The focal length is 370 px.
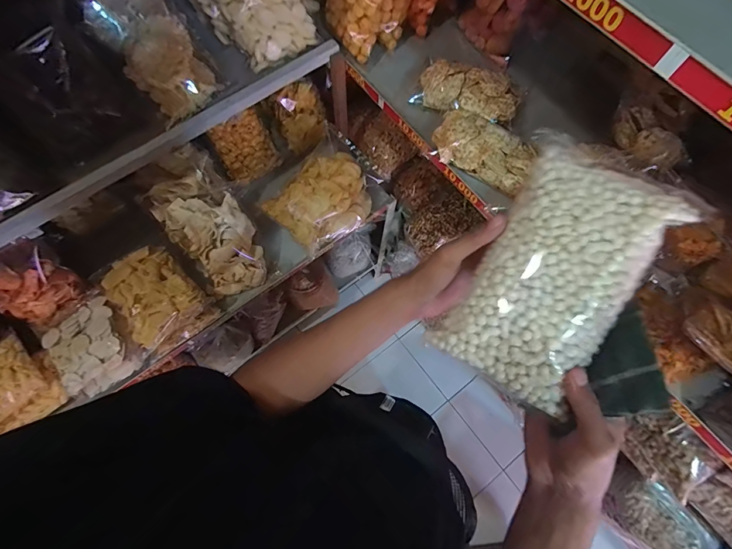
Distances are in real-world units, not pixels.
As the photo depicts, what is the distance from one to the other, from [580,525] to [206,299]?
76.8cm

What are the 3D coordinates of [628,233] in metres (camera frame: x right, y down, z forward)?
(0.192, -0.030, 0.271)

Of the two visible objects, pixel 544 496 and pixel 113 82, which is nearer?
pixel 544 496

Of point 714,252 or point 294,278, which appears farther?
point 294,278

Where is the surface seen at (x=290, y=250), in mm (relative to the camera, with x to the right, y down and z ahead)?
(-204, -66, 1003)

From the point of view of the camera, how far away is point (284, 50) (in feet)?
2.382

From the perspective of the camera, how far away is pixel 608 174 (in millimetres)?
287

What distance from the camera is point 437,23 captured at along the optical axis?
0.831m

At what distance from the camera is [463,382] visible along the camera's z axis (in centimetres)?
141.4

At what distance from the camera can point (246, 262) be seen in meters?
0.869

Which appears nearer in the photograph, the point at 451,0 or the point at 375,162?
the point at 451,0

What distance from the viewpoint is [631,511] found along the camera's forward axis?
0.853 meters

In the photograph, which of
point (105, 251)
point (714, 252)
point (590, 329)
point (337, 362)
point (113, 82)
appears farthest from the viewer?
point (105, 251)

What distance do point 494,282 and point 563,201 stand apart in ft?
0.268

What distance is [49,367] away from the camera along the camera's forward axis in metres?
0.808

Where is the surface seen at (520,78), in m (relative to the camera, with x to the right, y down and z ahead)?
(0.350, -0.446, 0.841)

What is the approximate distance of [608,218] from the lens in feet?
0.913

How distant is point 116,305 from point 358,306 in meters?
0.687

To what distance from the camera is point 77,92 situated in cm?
56.4

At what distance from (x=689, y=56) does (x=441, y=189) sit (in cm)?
74.8

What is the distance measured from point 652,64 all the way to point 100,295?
1037 mm

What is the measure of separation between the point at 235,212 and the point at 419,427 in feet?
1.959

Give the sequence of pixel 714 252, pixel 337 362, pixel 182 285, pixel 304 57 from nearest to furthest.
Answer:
pixel 337 362, pixel 714 252, pixel 304 57, pixel 182 285
